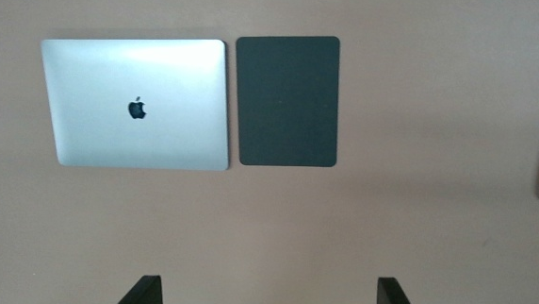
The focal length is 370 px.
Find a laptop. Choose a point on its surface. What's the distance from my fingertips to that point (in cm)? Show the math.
Where the fingertips would meet: pixel (269, 296), depth ≈ 16.4 cm
Laptop: pixel (135, 104), depth ≈ 59.9 cm
Forward = object depth − fingertip depth = 59.9 − 16.4 = 43.5 cm
Right of the fingertips ≈ -24.8 cm
Down from the fingertips ≈ -15.0 cm
Straight-line distance = √(forward² + right² + down²) = √(43.5² + (-24.8)² + (-15.0)²) = 52.3 cm
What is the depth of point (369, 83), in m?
0.58
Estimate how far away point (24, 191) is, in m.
0.66
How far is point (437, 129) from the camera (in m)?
0.59
